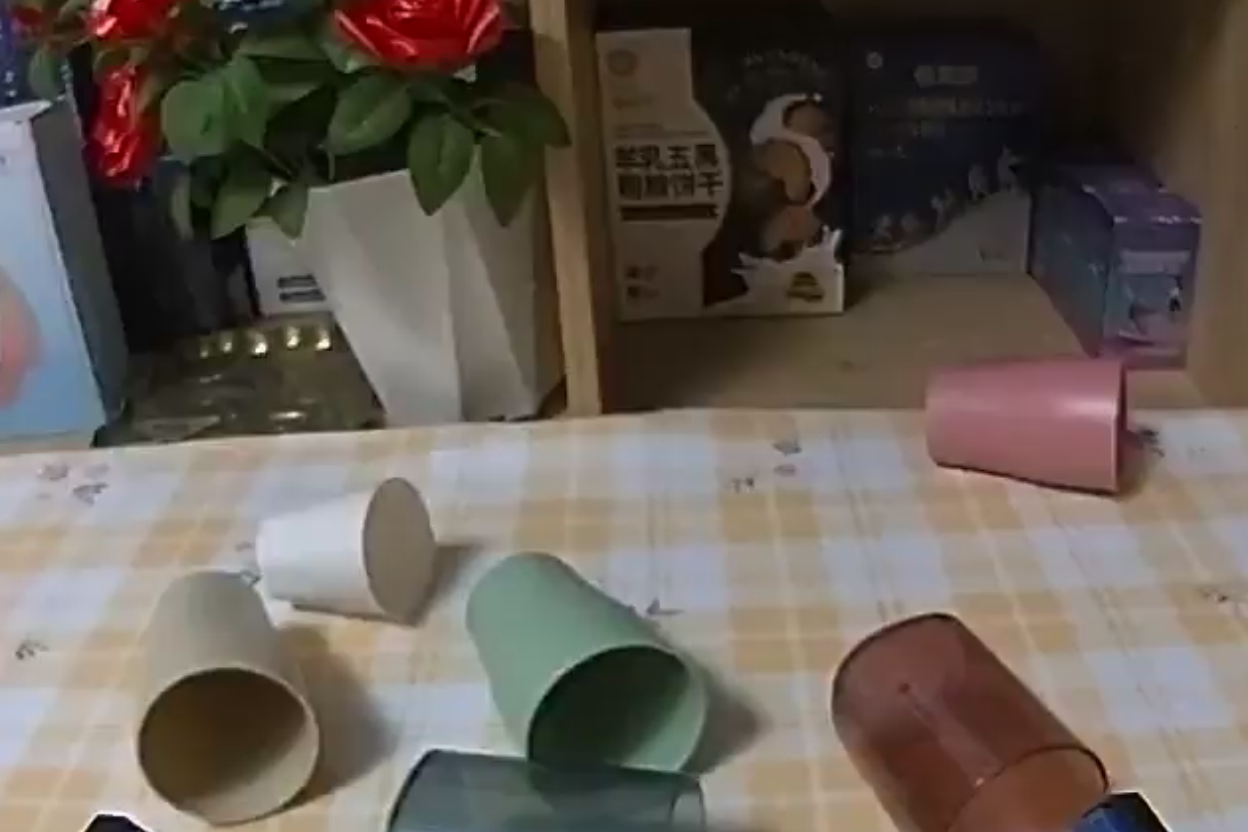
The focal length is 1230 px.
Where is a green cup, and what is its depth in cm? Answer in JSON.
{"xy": [533, 636], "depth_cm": 44.9}
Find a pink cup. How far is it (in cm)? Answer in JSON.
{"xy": [1050, 415], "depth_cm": 60.5}
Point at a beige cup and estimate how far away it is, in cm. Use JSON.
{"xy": [226, 735], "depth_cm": 47.8}
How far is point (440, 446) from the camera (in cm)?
71.5
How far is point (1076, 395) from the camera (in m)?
0.60
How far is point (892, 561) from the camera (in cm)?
58.1
